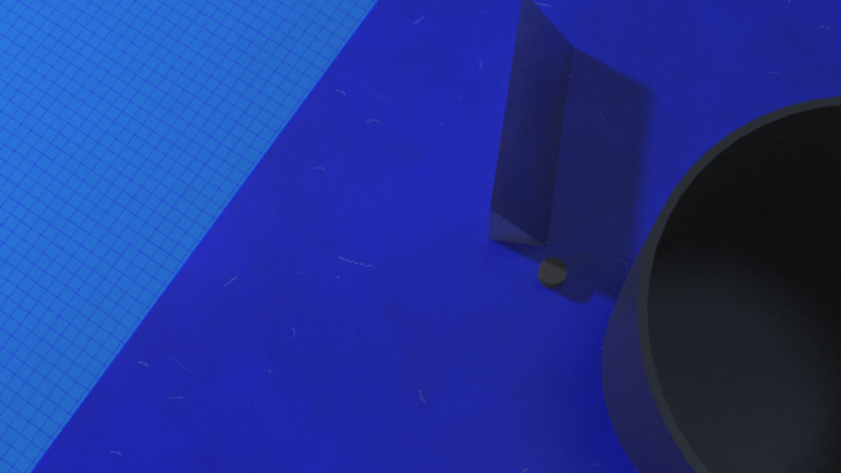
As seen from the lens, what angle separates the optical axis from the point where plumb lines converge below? approximately 16°
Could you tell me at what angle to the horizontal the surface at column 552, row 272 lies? approximately 0°
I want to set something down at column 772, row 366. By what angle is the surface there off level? approximately 0°
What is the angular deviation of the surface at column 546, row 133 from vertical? approximately 30°
